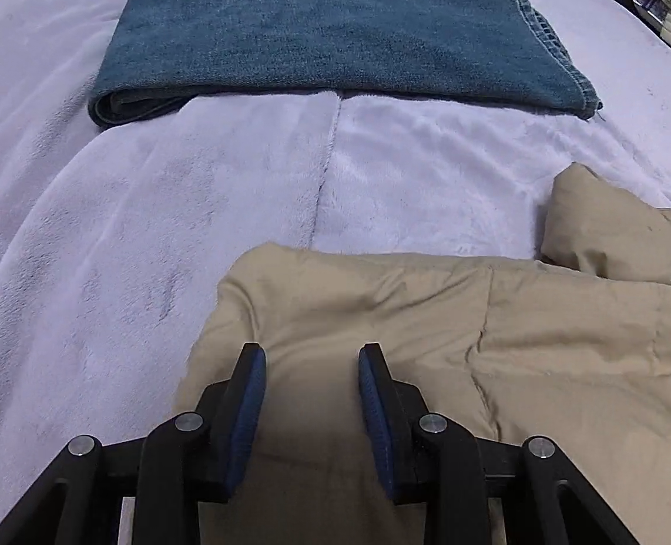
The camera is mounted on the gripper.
I need to know if the point at (222,171) is closer than 9 centimeters to the camera. Return JSON.
Answer: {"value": false}
which is nearer, the point at (164,43) or the point at (316,373)
Return JSON.
Answer: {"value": "point at (316,373)"}
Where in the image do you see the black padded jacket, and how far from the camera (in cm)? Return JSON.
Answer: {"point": null, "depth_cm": null}
Locate the tan puffer jacket and estimate the distance from the camera (cm). Return JSON.
Answer: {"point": [513, 360], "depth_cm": 12}
